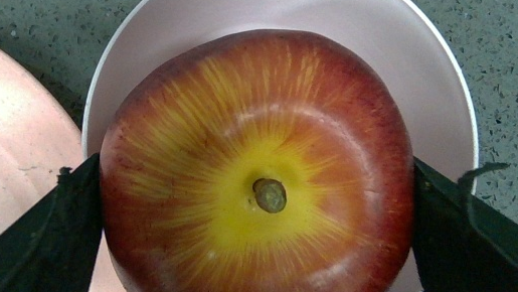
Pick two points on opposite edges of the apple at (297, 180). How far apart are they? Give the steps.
True size ~ 6.7 cm
Edge pixels: (101, 180), (412, 180)
Size in pixels = 412 - 101 = 311 px
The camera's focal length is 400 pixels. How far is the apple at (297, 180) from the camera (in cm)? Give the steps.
Depth = focal length * true size / size in pixels = 400 * 6.7 / 311 = 8.6 cm
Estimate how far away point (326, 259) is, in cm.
7.8
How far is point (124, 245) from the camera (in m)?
0.082
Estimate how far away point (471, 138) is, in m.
0.121
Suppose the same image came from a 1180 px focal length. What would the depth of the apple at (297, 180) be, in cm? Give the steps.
Depth = focal length * true size / size in pixels = 1180 * 6.7 / 311 = 25.4 cm
